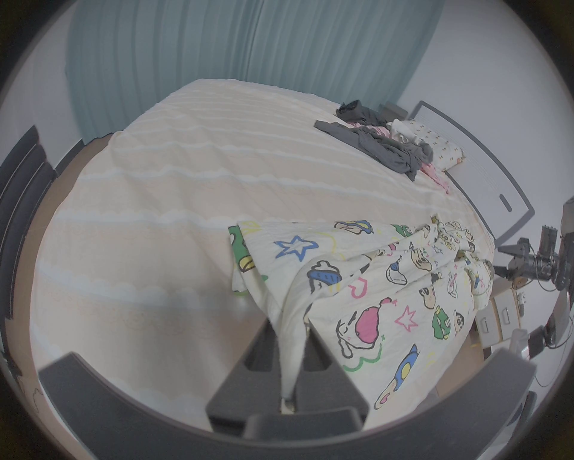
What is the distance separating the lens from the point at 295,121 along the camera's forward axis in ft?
1.252

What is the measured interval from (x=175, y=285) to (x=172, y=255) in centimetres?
2.7

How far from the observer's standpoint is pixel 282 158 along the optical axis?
244 millimetres

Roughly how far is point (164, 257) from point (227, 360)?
0.314 ft

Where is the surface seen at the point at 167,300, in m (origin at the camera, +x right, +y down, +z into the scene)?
(-0.089, 0.053, 0.093)

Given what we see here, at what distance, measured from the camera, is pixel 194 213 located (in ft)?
0.473

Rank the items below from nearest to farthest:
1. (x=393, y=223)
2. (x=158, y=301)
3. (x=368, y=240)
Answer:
(x=158, y=301)
(x=368, y=240)
(x=393, y=223)

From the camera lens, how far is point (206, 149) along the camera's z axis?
8.33 inches

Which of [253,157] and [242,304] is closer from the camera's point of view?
[242,304]

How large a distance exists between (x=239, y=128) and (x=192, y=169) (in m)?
0.165

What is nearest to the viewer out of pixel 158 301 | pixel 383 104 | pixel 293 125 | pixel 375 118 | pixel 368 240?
pixel 158 301

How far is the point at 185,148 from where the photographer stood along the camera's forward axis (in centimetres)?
20.4

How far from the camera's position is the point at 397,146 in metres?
0.386

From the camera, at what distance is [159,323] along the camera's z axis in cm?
8.2

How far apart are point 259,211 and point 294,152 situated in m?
0.163

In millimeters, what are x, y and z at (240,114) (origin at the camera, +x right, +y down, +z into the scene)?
(-117, -296, 333)

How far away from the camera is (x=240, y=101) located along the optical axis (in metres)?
0.414

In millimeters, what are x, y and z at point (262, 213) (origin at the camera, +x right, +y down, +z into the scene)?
(-25, -18, 167)

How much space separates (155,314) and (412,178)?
2.080ft

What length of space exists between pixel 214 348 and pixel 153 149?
0.943ft

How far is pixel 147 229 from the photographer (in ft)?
0.389

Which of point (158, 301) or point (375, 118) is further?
point (375, 118)

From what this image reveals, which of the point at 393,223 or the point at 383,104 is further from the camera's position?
the point at 383,104
